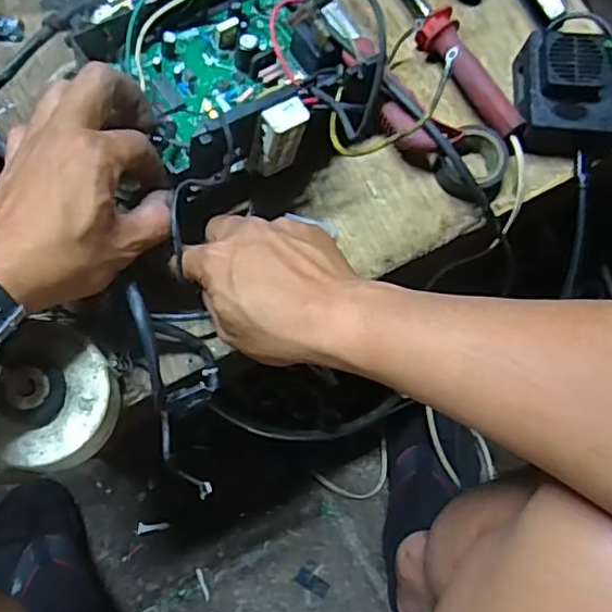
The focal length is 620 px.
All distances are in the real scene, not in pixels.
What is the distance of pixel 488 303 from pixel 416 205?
0.202 m

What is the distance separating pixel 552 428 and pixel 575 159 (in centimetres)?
30.8

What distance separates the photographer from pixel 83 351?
37.2cm

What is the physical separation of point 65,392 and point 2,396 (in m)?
0.036

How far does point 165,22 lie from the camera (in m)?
0.467

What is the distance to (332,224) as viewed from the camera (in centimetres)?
46.7

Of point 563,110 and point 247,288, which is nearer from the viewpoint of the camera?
point 247,288

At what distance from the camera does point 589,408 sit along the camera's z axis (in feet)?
0.763

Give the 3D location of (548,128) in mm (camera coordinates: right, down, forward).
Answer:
(171, -123, 472)

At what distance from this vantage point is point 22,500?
0.658m

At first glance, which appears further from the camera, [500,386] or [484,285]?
[484,285]

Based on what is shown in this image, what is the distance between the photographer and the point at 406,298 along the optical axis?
31.1 centimetres

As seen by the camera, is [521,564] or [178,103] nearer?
[521,564]

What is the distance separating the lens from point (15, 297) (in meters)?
0.302

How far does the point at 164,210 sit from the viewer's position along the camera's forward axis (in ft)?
1.248

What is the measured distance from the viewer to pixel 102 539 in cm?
68.4

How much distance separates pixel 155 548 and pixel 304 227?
48.2 centimetres

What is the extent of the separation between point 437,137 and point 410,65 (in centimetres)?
8.3

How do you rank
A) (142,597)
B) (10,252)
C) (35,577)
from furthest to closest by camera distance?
(142,597) > (35,577) > (10,252)

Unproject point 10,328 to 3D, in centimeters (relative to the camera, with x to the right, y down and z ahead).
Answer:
(-14.7, 1.2, 29.7)

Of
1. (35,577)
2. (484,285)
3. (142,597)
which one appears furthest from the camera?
(142,597)

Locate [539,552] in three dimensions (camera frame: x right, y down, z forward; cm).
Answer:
(10.1, 10.7, 26.4)

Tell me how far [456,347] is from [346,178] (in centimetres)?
23.3
